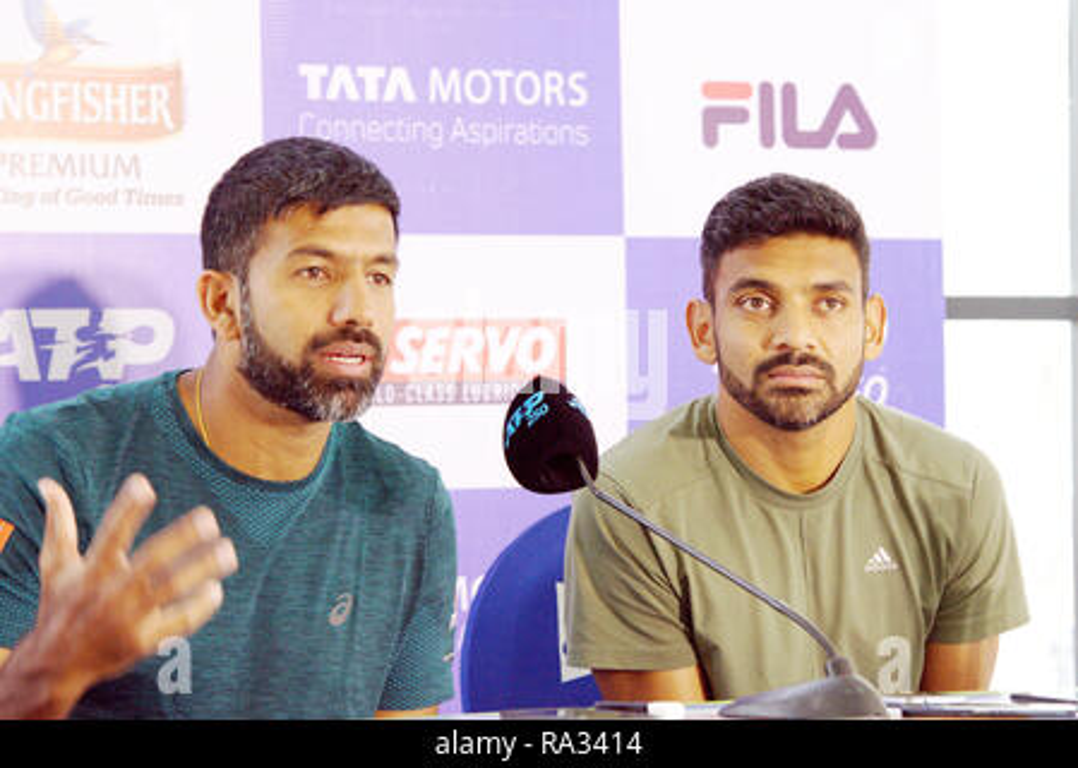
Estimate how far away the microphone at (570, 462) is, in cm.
238.3
